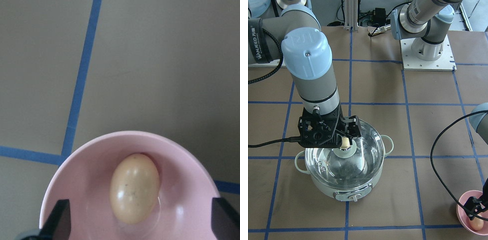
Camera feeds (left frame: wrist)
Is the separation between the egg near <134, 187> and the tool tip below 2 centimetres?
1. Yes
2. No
2

